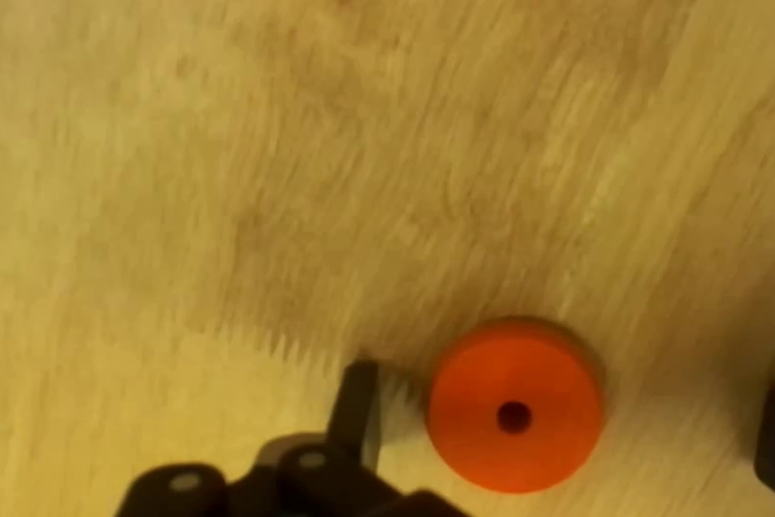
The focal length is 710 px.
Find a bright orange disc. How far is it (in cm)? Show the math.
Pixel: (514, 411)
Edges: (428, 406), (603, 406)
Size in pixels = 603 − 428 = 175 px
Physical size ≈ 3.5 cm
Distance = focal length × physical size / size in pixels = 710 × 3.5 / 175 = 14.2 cm
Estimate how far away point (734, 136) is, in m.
0.132
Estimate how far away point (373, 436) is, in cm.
14.2
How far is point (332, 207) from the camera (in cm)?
14.5
